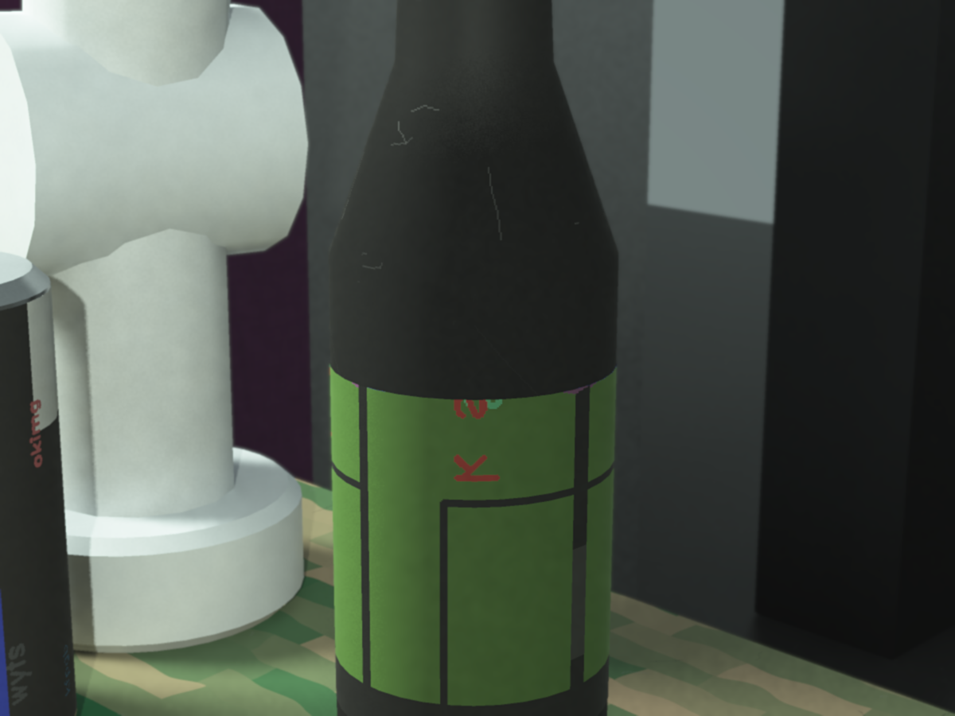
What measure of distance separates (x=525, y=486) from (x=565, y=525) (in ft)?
0.045

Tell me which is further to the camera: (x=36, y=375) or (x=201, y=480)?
(x=201, y=480)

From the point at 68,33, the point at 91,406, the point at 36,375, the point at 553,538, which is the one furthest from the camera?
the point at 91,406

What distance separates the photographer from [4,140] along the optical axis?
1.529 feet

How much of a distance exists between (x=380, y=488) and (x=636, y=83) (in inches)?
64.03

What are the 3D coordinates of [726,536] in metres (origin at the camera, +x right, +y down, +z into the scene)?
(0.413, 0.296, 2.856)

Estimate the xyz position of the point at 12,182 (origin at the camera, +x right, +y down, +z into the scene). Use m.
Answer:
(-0.125, -0.047, 0.465)

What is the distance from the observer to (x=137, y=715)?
1.493 feet

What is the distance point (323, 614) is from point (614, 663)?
9.1 cm

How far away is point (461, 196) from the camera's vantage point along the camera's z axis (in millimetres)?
329

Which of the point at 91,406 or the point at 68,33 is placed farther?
the point at 91,406

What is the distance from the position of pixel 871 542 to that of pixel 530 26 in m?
2.138

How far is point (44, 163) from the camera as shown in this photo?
44.9cm

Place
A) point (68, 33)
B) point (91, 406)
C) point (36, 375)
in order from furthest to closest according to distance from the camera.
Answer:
1. point (91, 406)
2. point (68, 33)
3. point (36, 375)

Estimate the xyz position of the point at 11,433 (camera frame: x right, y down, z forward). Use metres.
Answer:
(-0.109, 0.018, 0.403)

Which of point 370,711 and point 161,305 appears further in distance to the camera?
point 161,305

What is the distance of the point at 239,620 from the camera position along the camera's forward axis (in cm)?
50.0

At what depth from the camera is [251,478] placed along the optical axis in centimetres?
53.4

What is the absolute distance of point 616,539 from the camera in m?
2.053

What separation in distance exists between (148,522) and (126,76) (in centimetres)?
12.7

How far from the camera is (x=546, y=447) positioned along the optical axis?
34.0 centimetres

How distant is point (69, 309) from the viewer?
487 millimetres

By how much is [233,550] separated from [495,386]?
184mm
